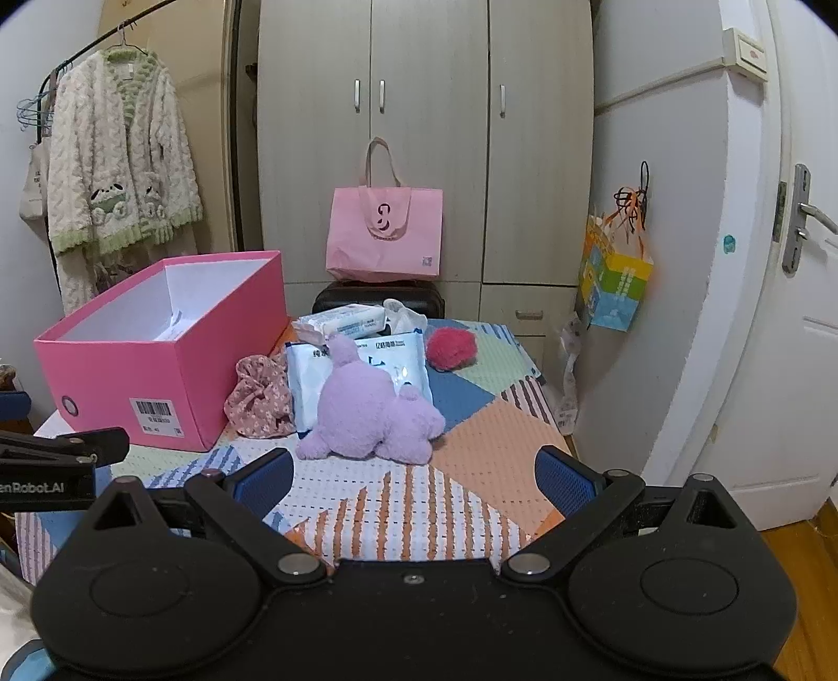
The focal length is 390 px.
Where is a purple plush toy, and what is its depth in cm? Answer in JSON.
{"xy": [362, 417], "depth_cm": 29.1}
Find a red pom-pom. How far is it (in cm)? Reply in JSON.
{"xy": [452, 348], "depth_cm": 43.0}
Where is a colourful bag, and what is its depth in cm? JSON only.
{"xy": [615, 270], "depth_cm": 77.9}
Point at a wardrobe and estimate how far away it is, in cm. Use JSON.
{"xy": [478, 93], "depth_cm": 94.2}
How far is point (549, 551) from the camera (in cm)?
5.9
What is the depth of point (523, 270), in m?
1.218
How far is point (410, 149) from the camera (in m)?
1.026
